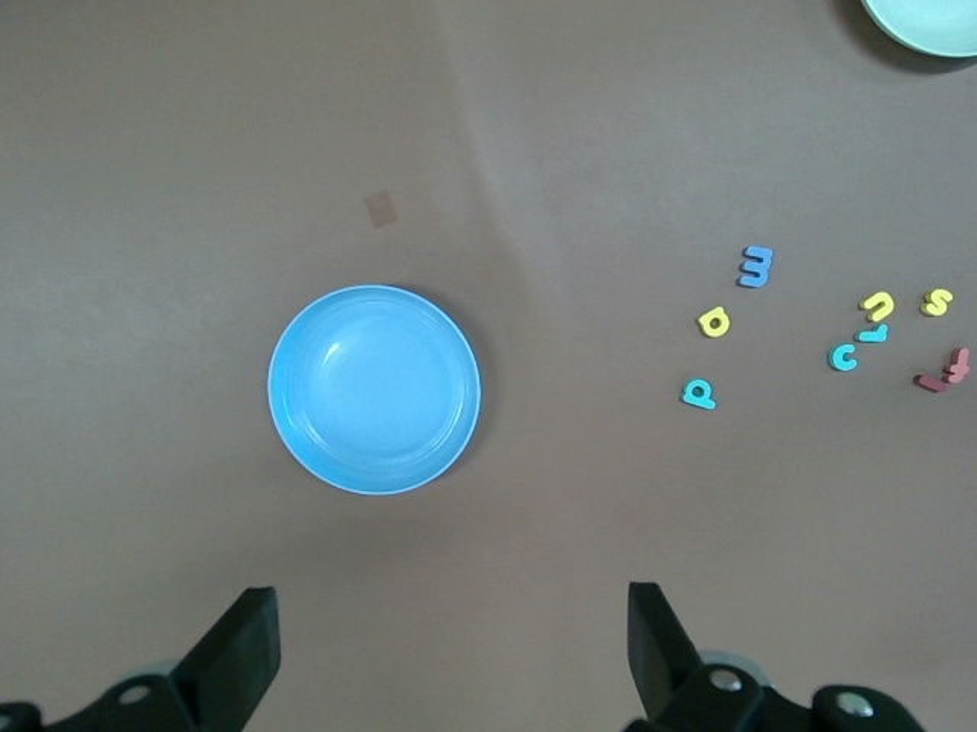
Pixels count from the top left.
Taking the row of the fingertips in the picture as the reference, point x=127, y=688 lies below it.
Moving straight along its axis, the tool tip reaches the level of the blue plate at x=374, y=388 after 40.6 cm.
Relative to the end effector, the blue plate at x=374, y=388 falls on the left.
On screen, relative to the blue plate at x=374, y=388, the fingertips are lower.
